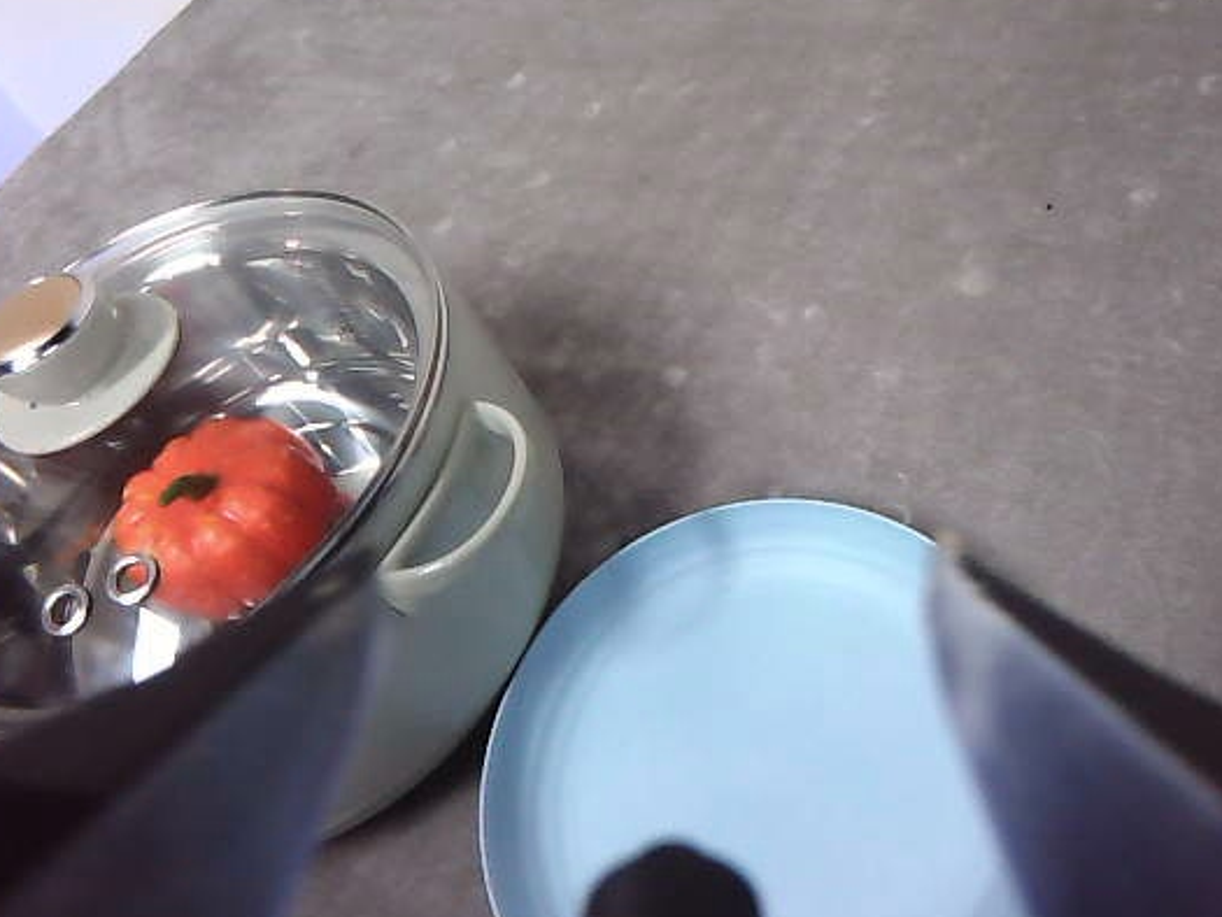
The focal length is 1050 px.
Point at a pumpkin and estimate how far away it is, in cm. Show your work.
Pixel: (236, 501)
Edge pixels: (158, 574), (301, 441)
Size in the image = √((301 - 158)² + (574 - 441)²) = 195 px
Actual size ≈ 7.2 cm
Distance from the camera = focal length · actual size / size in the image = 1050 · 7.2 / 195 = 38.8 cm
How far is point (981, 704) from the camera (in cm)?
11.5
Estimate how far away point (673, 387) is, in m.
0.500
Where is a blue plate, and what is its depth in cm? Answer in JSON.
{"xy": [727, 699], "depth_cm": 39.3}
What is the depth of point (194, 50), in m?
0.897
